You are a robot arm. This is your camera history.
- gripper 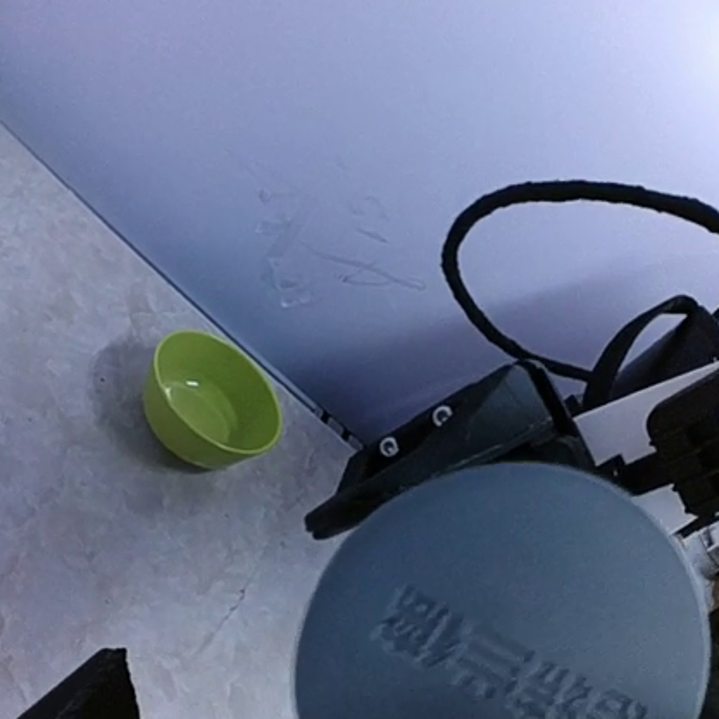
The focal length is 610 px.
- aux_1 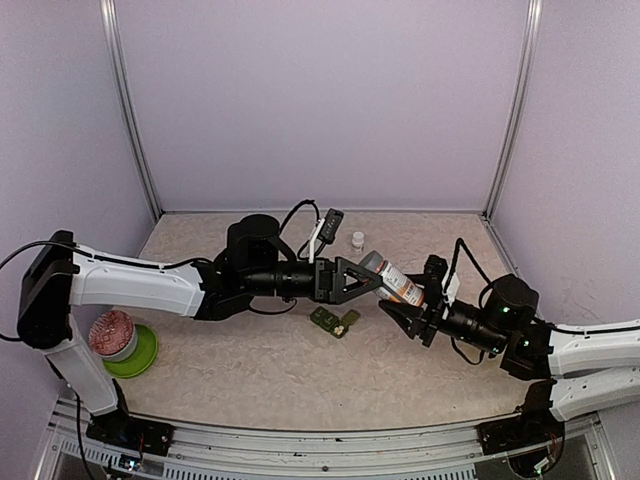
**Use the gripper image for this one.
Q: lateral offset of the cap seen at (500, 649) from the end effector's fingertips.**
Estimate: 1.2 centimetres right.

